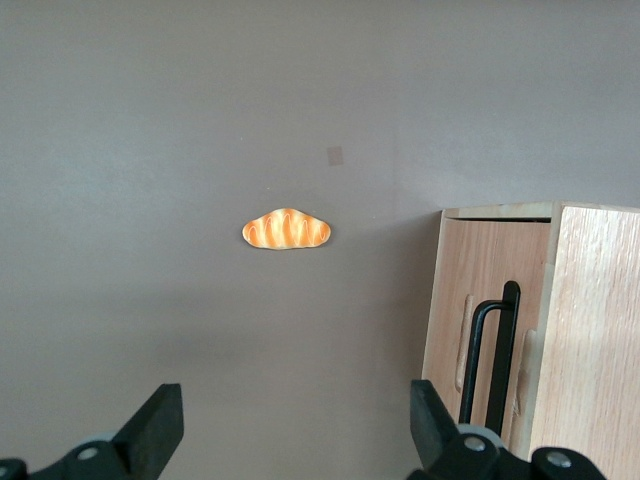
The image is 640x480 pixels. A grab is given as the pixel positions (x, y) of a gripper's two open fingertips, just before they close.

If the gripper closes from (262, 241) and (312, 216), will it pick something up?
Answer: No

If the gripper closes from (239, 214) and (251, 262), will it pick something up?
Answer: No

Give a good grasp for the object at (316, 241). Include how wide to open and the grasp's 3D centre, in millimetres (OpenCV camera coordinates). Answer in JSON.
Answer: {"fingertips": [[286, 203], [287, 254]], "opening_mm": 81, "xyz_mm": [-57, -27, 619]}

